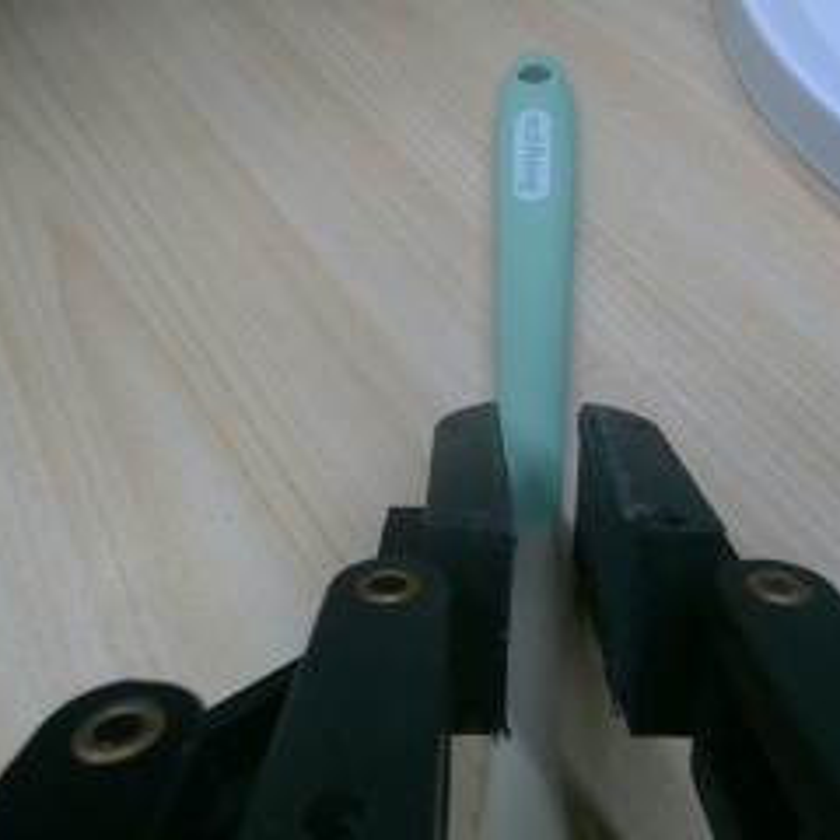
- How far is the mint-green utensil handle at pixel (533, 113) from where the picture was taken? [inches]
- 5.5 in
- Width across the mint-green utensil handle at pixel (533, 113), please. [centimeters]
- 1.2 cm
